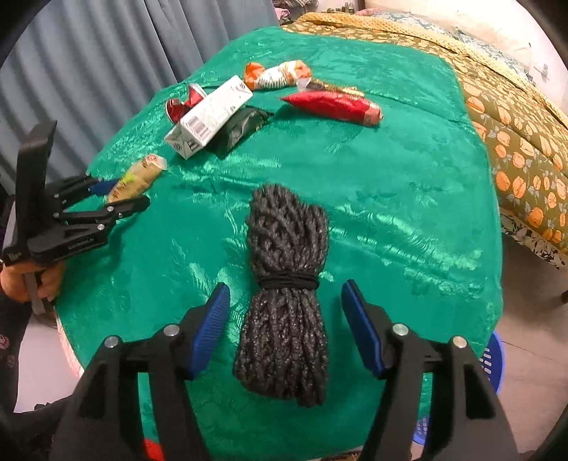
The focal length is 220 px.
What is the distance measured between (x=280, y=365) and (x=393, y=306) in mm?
82

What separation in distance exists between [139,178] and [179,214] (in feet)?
0.25

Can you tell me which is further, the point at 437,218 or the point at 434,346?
the point at 437,218

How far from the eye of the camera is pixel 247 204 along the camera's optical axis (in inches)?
6.90

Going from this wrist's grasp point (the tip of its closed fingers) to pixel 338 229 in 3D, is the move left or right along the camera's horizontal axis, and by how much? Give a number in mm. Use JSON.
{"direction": "right", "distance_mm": 38}

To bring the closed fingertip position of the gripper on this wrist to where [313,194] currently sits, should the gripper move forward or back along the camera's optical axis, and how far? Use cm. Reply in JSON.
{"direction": "forward", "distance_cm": 4.1}

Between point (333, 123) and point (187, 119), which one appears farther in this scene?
point (333, 123)

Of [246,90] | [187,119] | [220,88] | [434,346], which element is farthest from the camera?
[246,90]

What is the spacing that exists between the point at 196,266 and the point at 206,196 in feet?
0.22

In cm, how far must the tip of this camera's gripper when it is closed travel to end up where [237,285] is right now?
3.6

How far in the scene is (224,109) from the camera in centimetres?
20.8

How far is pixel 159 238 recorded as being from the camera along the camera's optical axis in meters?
0.17

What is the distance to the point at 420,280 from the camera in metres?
0.12

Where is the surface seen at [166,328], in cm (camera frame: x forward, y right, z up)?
(7.3, -4.7, -3.8)

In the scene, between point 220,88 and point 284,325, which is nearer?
point 284,325

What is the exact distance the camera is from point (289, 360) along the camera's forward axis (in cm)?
7.7

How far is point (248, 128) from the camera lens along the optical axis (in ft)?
0.73

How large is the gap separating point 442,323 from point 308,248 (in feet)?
0.33

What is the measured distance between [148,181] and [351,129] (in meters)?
0.23

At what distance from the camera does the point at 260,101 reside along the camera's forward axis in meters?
0.27

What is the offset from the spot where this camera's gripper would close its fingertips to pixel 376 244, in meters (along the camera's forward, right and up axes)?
(0.013, 0.063, 0.029)

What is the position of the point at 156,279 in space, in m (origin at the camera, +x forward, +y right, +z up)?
(0.154, -0.105, -0.037)

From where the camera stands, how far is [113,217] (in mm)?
159

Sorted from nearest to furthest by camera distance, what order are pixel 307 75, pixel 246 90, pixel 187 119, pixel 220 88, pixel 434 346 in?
pixel 434 346 → pixel 187 119 → pixel 220 88 → pixel 246 90 → pixel 307 75

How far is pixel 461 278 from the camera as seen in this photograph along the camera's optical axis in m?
0.11

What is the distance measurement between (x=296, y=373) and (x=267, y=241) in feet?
0.21

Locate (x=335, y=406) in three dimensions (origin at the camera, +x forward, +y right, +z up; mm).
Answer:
(96, 30, -100)
